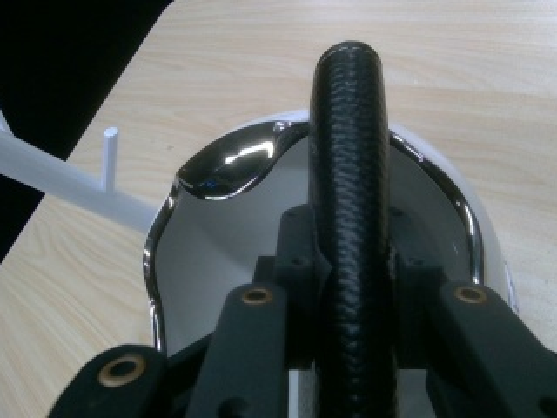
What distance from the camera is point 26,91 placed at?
542mm

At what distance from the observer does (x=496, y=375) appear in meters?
0.049

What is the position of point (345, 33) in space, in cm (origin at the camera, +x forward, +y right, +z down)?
(30.7, 5.5, -14.4)

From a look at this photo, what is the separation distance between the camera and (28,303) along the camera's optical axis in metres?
0.398

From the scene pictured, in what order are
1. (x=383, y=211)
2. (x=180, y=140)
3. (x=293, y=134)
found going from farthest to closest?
(x=180, y=140) → (x=293, y=134) → (x=383, y=211)

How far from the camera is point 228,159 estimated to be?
13.0 cm

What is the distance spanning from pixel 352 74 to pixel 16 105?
23.38 inches

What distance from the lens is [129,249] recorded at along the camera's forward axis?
0.344m

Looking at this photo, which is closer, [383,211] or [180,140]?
[383,211]

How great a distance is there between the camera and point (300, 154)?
0.402 feet

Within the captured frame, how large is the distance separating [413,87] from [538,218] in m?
0.118

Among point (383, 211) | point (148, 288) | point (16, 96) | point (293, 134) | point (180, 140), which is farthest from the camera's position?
point (16, 96)

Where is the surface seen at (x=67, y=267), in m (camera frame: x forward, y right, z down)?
(0.388, -0.208, 0.058)

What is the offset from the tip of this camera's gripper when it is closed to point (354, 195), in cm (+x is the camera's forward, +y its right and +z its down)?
(-2.7, 0.0, -0.9)

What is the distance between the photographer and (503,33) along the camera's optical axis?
0.227m

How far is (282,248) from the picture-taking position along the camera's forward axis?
0.279ft

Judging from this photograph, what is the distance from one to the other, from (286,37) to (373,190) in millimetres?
306

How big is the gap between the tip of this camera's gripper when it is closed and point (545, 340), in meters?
0.120

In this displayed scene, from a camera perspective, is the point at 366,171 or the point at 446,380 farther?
the point at 366,171

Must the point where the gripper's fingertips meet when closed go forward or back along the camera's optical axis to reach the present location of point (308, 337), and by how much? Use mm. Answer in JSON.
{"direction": "back", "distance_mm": 32}

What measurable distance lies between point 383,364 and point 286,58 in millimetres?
310

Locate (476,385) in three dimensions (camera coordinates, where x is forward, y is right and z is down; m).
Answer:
(0.051, 0.028, 0.025)

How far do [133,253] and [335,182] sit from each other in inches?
11.46

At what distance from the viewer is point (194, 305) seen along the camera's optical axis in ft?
0.550

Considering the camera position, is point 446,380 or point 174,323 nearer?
point 446,380

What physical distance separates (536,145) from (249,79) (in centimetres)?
24.6

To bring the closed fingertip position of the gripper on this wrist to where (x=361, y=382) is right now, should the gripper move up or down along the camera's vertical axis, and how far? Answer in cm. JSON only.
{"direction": "down", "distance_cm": 2.8}
